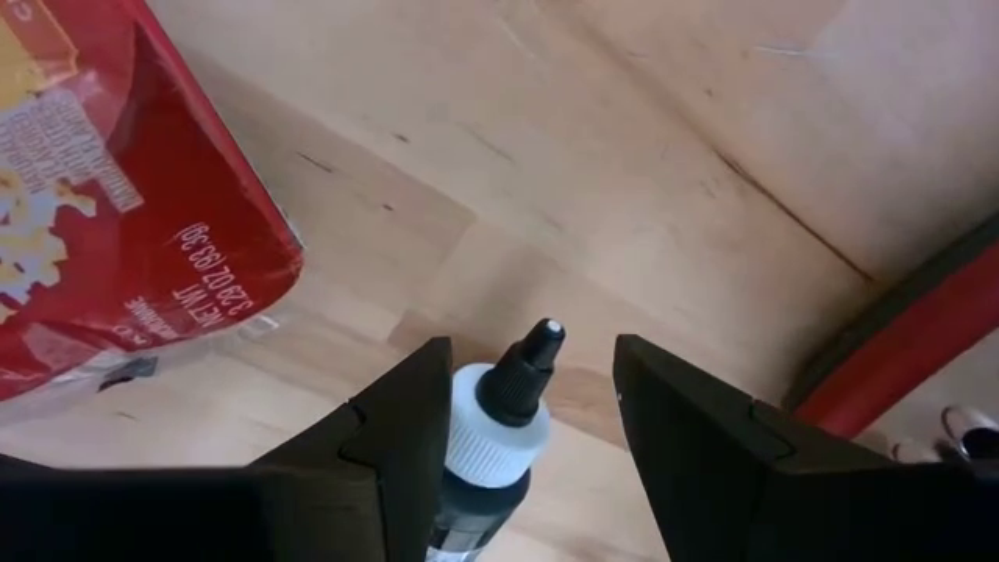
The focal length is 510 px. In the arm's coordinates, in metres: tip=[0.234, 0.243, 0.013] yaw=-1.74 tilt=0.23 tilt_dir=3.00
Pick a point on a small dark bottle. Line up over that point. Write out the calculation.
Small dark bottle: pixel (498, 434)
Spot straight below the gripper: (547, 363)
Offset right in the picture ≈ -0.010 m
Offset up in the picture ≈ -0.014 m
Picture right, in the arm's axes = (cos(yaw), sin(yaw)) = (cos(-1.74), sin(-1.74)) = (-0.168, -0.986)
Picture up, in the arm's axes = (-sin(yaw), cos(yaw)) = (0.986, -0.168)
Move = offset right × picture right + offset up × picture up = -0.010 × (-0.168, -0.986) + (-0.014) × (0.986, -0.168) = (-0.012, 0.012) m
Target = tip + move = (0.234, 0.243) + (-0.012, 0.012) = (0.222, 0.255) m
Distance to move = √((-0.012)² + 0.012²) = 0.017 m
Lined up to begin with (within 0.02 m)? 0.017 < 0.02, so yes
